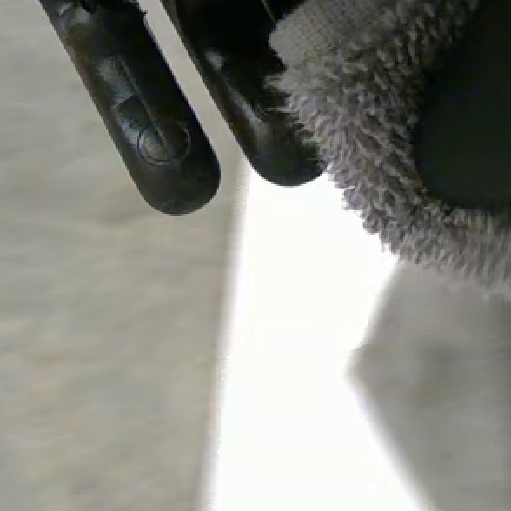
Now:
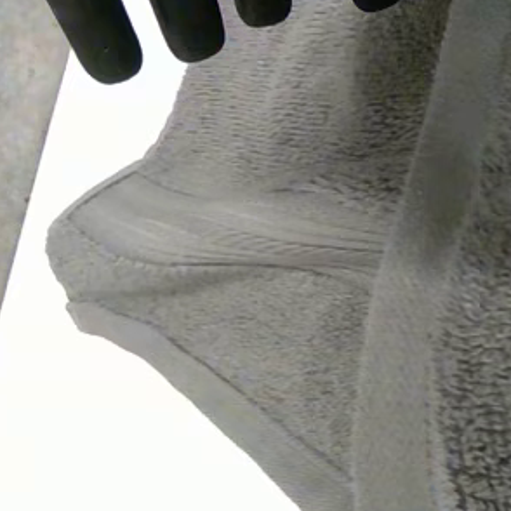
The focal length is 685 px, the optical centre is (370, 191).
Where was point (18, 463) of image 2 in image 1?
out of view
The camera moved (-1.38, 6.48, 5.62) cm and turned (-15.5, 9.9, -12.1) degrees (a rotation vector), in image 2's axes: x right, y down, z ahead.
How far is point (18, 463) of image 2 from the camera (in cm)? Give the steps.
In image 1: out of view, so can't triangulate
Depth by eye ≈ 41.7 cm
